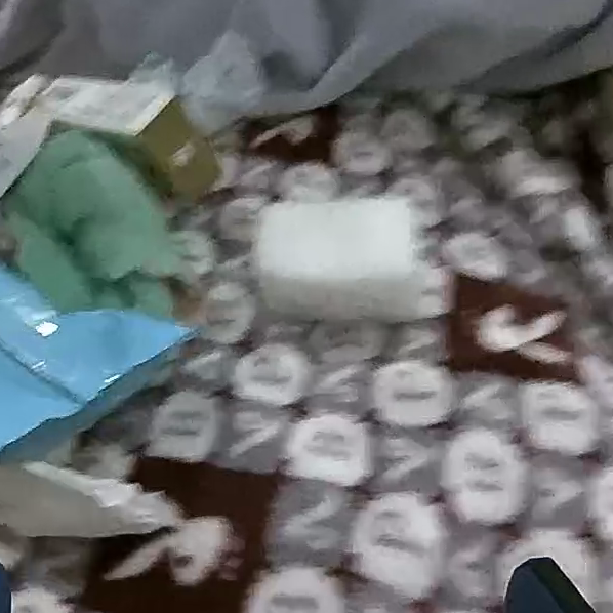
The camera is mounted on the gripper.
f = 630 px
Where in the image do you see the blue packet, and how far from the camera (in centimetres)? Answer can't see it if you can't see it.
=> (25, 367), 17.7 centimeters
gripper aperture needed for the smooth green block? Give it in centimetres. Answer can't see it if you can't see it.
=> can't see it
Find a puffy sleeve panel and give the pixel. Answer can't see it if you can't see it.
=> can't see it
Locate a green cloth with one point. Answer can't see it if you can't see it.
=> (88, 227)
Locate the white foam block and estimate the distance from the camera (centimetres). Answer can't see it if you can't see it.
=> (338, 258), 20.8 centimeters
